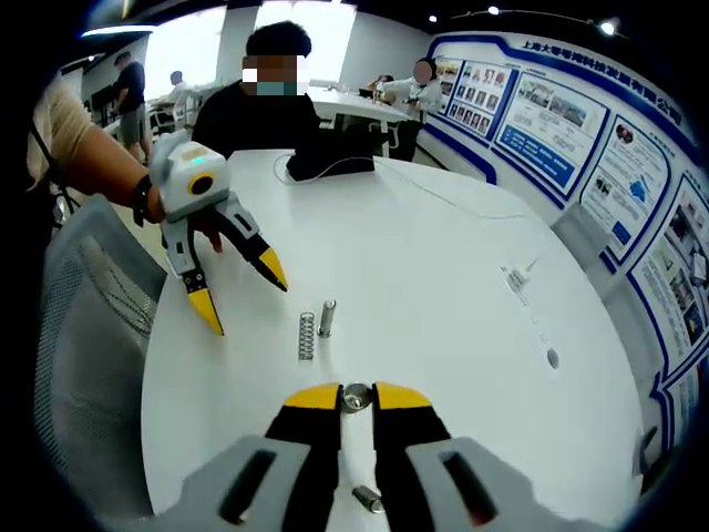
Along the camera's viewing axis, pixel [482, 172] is 94.3 in out.
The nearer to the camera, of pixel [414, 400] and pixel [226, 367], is pixel [414, 400].
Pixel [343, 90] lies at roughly 106.8 in from the camera.
